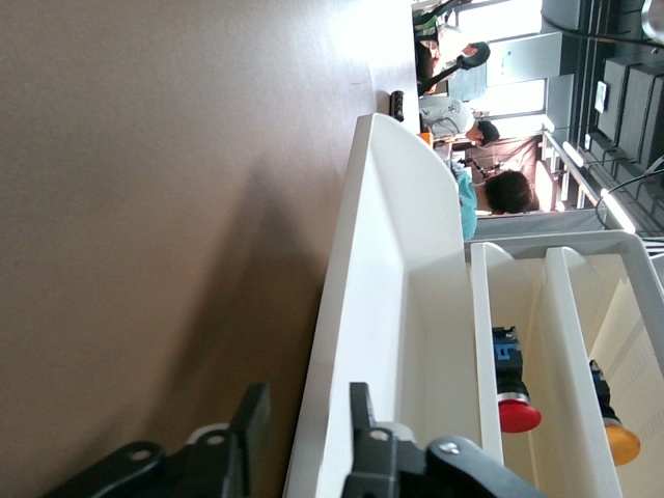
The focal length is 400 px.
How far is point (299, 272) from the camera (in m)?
0.366
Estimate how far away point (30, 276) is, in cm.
13.4
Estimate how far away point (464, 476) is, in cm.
9.6
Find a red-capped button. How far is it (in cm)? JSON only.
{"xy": [520, 417], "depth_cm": 29.2}
